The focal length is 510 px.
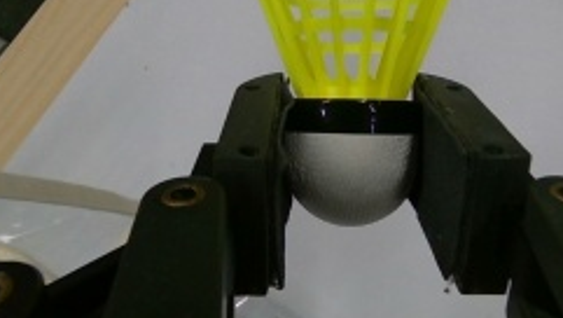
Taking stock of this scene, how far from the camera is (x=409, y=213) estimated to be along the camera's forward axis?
0.843ft

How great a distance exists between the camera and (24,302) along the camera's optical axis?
0.062 m

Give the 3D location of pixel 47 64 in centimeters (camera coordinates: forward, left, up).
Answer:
(38.8, 17.6, 7.2)

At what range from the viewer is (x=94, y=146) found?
0.327 meters

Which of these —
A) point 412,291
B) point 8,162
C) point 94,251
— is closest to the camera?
point 412,291

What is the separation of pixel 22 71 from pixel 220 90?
181mm

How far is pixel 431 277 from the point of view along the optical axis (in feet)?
0.801

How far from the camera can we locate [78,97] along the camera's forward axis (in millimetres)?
343

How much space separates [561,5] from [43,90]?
0.352 metres

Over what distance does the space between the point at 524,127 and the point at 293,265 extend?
0.139 metres

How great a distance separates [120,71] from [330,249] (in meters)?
0.186

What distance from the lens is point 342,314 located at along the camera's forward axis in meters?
0.251

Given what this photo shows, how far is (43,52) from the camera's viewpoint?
1.290ft

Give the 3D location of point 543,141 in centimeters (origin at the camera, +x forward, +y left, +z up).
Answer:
(24.8, -13.3, 0.9)

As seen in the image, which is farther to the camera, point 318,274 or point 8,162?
point 8,162

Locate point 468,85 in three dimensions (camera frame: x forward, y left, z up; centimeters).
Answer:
(26.9, -10.3, 4.0)

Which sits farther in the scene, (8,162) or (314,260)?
(8,162)

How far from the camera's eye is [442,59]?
0.913ft

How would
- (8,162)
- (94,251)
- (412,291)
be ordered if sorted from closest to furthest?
1. (412,291)
2. (94,251)
3. (8,162)

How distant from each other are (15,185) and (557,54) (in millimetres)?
268

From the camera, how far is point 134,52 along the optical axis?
0.343m
